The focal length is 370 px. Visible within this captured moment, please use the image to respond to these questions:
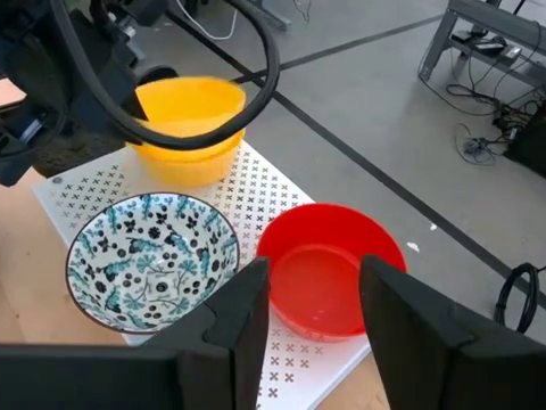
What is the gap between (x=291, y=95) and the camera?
225.8cm

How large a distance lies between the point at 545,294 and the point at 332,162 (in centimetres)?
107.7

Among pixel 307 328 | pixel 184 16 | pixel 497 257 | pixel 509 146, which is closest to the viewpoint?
pixel 307 328

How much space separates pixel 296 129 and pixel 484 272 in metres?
1.154

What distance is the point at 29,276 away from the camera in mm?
442

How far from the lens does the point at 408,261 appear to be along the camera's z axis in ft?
4.981

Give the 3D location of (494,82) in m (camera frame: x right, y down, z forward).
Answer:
(1.504, -0.831, 2.471)

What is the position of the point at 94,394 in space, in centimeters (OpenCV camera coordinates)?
(-1.7, 1.8, 3.5)

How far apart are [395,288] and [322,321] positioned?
0.230 meters

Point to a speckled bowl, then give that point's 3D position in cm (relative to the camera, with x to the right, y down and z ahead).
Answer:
(152, 262), at (-10.0, 4.8, 30.5)

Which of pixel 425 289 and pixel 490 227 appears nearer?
pixel 425 289

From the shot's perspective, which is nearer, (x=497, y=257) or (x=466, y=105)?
(x=497, y=257)

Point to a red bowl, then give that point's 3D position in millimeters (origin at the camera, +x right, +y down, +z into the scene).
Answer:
[325,268], at (47, 57, 328)

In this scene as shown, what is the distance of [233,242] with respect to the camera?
0.276 metres

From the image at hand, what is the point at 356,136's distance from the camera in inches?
80.81

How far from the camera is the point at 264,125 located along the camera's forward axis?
2038 millimetres

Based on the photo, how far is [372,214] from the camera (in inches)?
65.91

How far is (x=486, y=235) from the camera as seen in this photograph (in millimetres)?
1652

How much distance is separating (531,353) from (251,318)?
0.149ft
